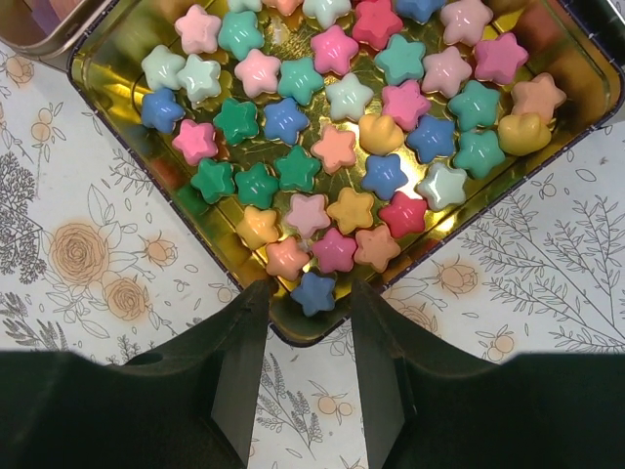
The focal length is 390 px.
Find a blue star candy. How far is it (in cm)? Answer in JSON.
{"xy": [431, 139], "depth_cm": 18.6}
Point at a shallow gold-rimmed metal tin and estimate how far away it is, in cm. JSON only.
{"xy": [104, 72], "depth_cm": 18.3}
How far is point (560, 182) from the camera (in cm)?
19.6
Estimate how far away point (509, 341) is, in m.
0.208
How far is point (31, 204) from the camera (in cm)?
23.9
